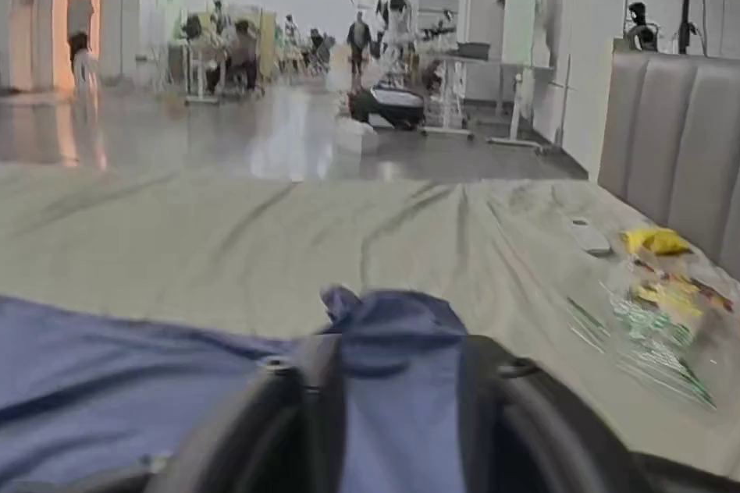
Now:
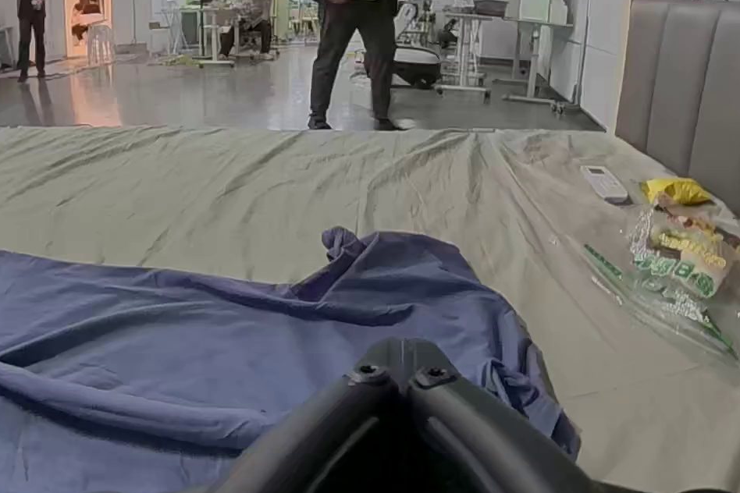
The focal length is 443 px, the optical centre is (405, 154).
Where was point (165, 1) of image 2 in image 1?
[152, 34]
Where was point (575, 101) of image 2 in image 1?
[557, 143]
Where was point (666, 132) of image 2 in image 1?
[644, 184]
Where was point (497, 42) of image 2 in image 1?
[480, 84]
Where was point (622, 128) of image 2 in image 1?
[604, 178]
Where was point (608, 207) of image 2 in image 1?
[590, 260]
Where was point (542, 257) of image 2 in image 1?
[528, 310]
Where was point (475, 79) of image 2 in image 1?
[459, 121]
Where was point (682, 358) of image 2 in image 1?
[659, 402]
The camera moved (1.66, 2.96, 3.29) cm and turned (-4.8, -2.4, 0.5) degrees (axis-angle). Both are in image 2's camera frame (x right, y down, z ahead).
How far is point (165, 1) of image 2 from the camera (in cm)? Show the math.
In image 1: (152, 34)
Lens distortion: too large to triangulate
Depth by eye ~ 613.3 cm
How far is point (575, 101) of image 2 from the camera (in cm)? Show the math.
In image 1: (557, 143)
Lens distortion: too large to triangulate
Depth by eye ~ 345.9 cm
